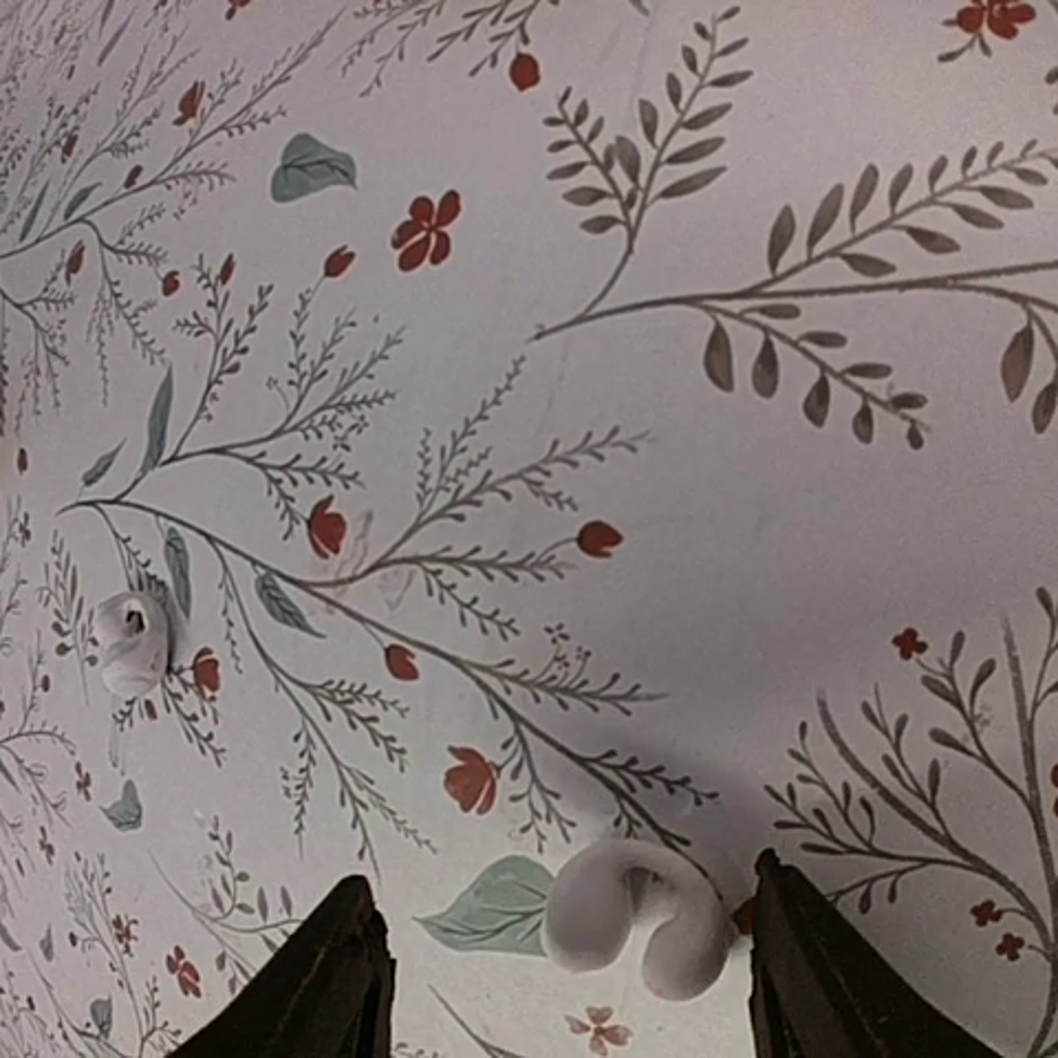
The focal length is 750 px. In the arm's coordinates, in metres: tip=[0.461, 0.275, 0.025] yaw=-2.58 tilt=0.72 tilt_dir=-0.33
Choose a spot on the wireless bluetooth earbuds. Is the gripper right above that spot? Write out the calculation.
Wireless bluetooth earbuds: at (638, 909)
Where the gripper would land: (596, 887)
Gap right in the image ≈ 0.003 m
Gap up in the image ≈ -0.007 m
Image right, in the arm's axes = (cos(yaw), sin(yaw)) = (cos(-2.58), sin(-2.58)) = (-0.846, -0.533)
Image up, in the arm's axes = (-sin(yaw), cos(yaw)) = (0.533, -0.846)
Move = gap right × image right + gap up × image up = 0.003 × (-0.846, -0.533) + (-0.007) × (0.533, -0.846) = (-0.006, 0.004) m
Target = tip + move = (0.461, 0.275) + (-0.006, 0.004) = (0.455, 0.279) m
Distance to move = √((-0.006)² + 0.004²) = 0.007 m
Lined up (within 0.02 m)? 0.007 < 0.02, so yes
